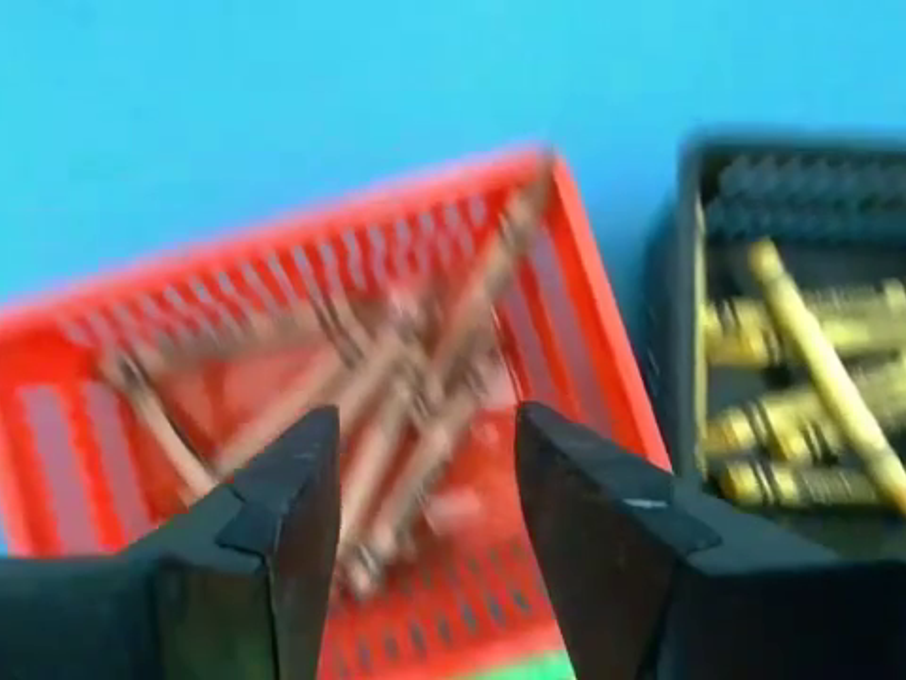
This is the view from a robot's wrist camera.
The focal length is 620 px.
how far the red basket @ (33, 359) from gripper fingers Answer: 11 centimeters
